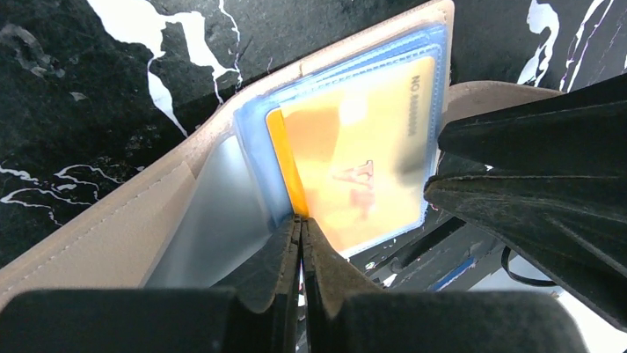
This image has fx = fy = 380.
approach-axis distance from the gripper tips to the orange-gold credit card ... 0.9 cm
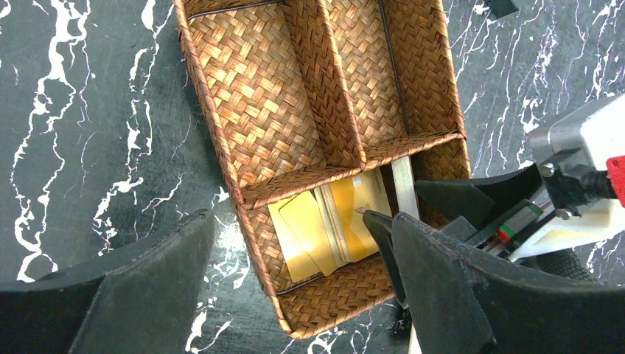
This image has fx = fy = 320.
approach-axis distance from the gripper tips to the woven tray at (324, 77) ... 14.1 cm
